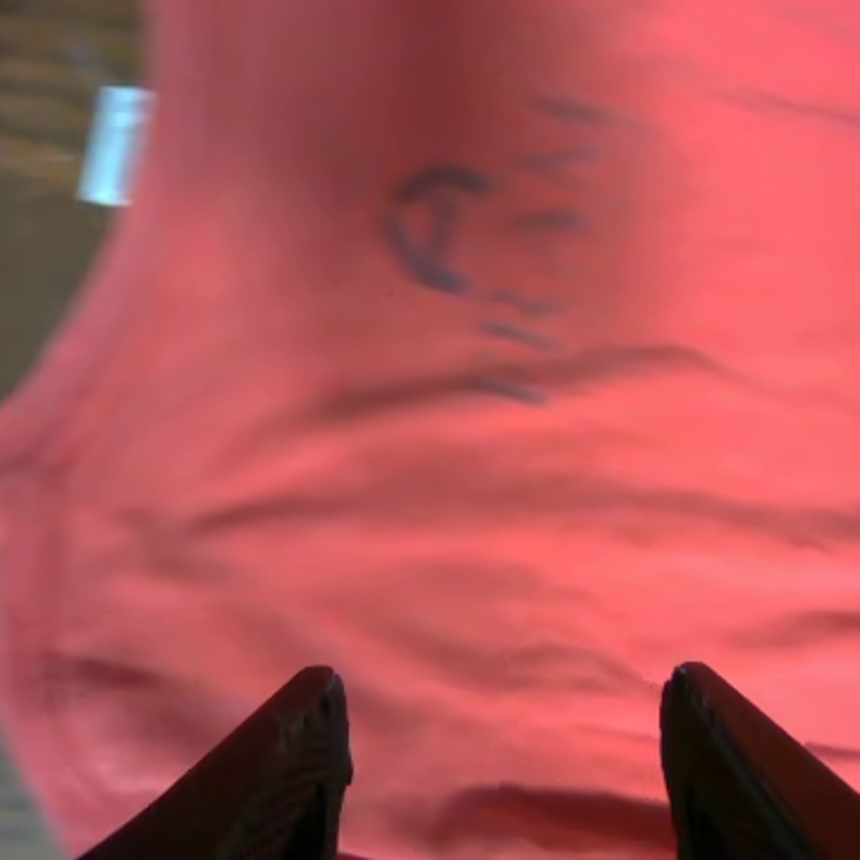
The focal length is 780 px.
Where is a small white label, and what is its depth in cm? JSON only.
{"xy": [113, 144], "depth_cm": 21.2}
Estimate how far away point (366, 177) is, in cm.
22.2
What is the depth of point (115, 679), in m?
0.217
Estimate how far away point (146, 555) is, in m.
0.217
